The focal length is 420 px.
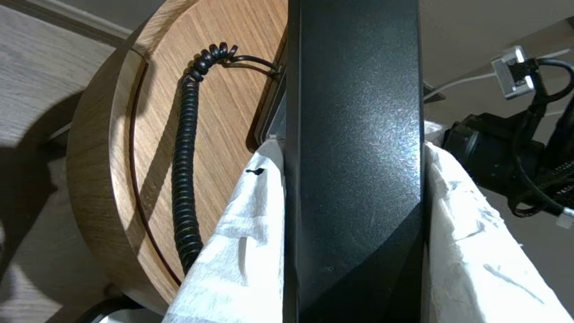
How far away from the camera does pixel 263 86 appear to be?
441 mm

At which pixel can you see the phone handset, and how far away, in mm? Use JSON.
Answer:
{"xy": [354, 116], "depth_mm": 101}

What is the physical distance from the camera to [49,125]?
826 millimetres

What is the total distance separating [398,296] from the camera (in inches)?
3.72

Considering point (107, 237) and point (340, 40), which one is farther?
point (107, 237)

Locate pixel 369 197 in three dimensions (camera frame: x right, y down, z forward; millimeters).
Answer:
(20, 9, 99)

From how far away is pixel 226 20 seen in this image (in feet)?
1.40

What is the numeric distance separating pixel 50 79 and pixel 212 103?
1.890ft

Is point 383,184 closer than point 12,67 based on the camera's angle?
Yes

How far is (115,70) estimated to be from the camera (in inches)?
13.88

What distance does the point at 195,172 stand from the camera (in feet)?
1.25

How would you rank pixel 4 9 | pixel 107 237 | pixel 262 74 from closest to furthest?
1. pixel 107 237
2. pixel 262 74
3. pixel 4 9

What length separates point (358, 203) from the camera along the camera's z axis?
0.323 feet

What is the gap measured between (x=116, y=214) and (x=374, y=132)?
10.80 inches

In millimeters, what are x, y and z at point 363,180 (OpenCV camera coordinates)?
(19, 5, 99)

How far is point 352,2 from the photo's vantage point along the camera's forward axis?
0.345 feet

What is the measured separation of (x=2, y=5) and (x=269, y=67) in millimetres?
620

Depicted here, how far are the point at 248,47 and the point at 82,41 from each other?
1.865ft
